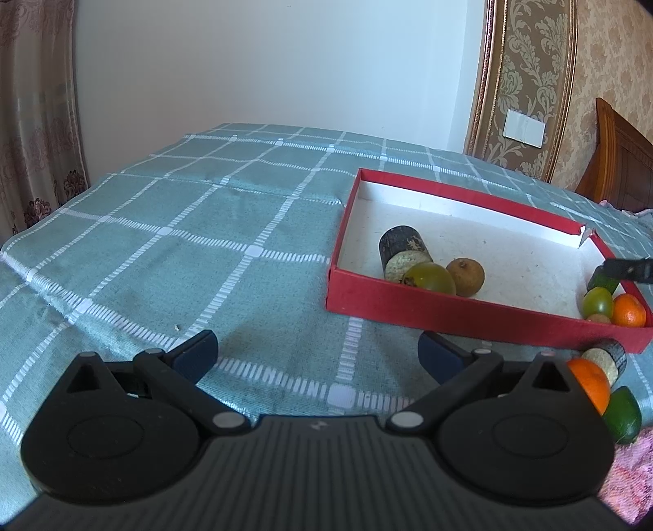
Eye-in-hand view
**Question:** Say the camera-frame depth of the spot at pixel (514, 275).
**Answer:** 23.5 cm

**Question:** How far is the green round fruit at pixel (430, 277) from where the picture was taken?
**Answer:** 17.3 cm

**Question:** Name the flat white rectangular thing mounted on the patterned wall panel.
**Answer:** a wall switch plate

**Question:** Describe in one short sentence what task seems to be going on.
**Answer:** Produce seems to be being sorted or moved into or out of a shallow box.

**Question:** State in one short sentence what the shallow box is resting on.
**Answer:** The shallow box is on a bed with a checked cover.

